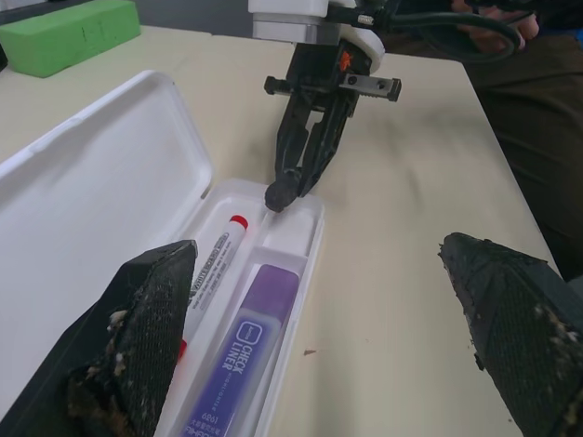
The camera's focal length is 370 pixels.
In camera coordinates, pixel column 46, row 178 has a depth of 0.166 metres.
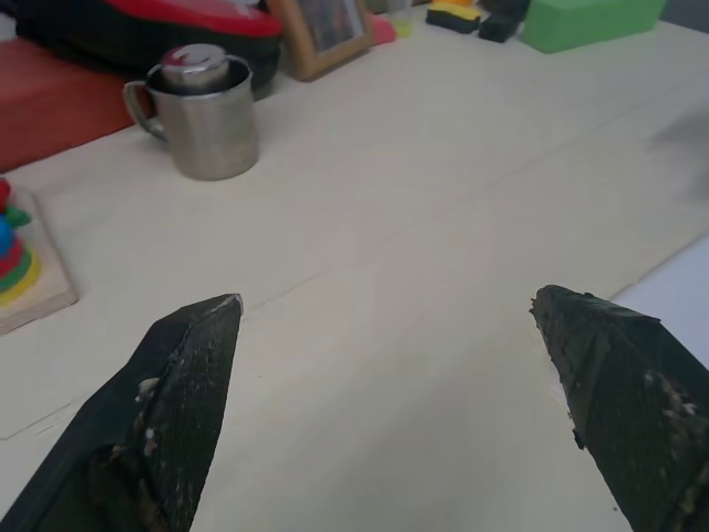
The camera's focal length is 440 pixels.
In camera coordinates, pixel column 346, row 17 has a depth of 0.488 metres.
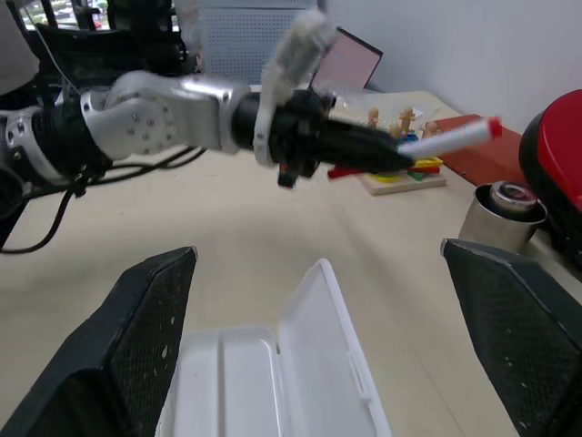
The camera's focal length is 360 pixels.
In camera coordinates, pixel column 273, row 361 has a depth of 0.301 metres.
